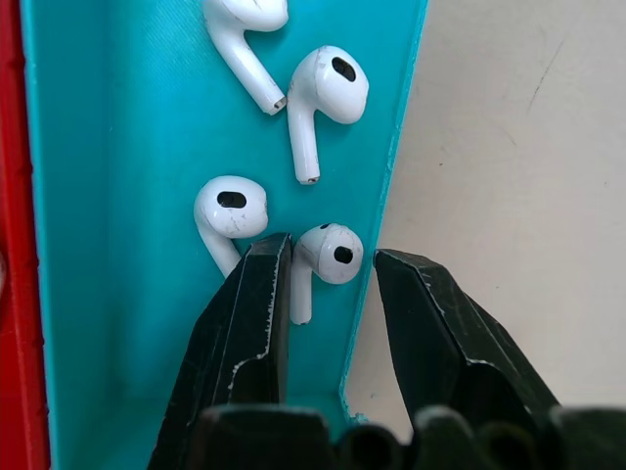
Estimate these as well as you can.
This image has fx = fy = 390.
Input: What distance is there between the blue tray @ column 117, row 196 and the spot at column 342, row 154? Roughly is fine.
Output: 57 millimeters
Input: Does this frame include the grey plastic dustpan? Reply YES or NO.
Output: NO
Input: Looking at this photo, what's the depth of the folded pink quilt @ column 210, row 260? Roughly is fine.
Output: not in the image
